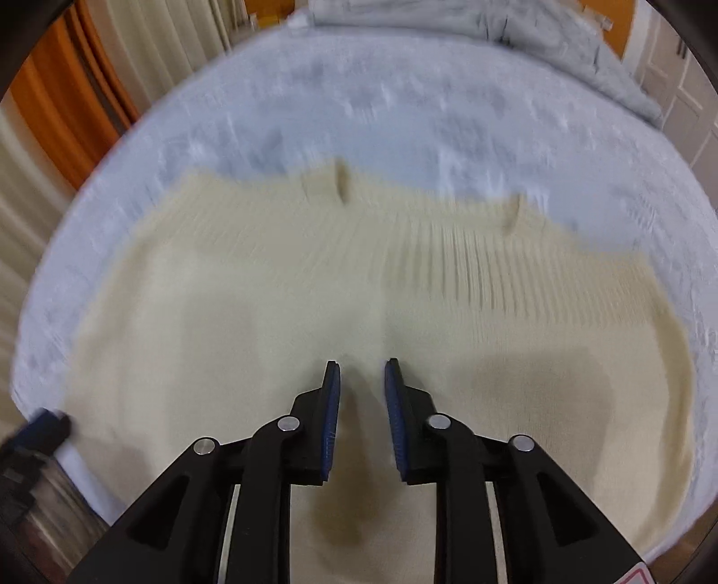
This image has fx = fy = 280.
Q1. Please report the distance between the lens and pixel (x=370, y=332). Use mm. Leave out the unit.
A1. 139

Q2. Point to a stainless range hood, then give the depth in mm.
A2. not in the image

Q3. Please tell me the depth of pixel (x=397, y=276) as seen from the camera. Use mm. Leave out the unit.
A3. 153

Q4. depth from camera for the sweater located at (x=314, y=287)
Use mm. Leave out the unit.
A4. 151

